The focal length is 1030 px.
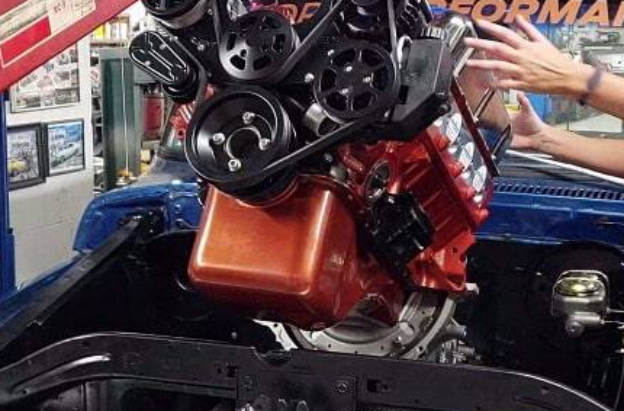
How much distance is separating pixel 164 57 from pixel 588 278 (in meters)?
0.99

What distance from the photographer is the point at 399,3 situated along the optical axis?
5.22ft

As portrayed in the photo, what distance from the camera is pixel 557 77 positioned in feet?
5.31

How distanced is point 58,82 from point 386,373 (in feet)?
11.3

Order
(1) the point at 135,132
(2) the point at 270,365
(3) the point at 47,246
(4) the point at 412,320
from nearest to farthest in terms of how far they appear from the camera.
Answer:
(2) the point at 270,365 < (4) the point at 412,320 < (3) the point at 47,246 < (1) the point at 135,132

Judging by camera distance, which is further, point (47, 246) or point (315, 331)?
point (47, 246)

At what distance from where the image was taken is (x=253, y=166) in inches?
58.7

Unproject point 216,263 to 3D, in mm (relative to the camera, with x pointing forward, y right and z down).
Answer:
(1611, -148, 91)

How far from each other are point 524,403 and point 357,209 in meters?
0.42

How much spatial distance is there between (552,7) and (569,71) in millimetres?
936

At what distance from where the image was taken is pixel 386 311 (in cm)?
190

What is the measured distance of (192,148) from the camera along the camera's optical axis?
1.54m

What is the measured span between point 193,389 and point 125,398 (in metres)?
0.35

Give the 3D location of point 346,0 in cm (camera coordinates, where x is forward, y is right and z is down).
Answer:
(156, 5, -30)

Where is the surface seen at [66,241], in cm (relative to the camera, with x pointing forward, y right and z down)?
(486, -115, 17)

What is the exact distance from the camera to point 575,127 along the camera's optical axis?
8.16ft

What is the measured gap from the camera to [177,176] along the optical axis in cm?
262

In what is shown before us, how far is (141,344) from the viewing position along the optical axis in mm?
1645

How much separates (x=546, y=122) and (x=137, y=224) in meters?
1.00

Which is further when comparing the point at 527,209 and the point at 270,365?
the point at 527,209

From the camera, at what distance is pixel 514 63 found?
162cm

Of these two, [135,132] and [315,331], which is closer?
[315,331]

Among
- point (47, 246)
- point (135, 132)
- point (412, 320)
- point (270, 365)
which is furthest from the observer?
point (135, 132)
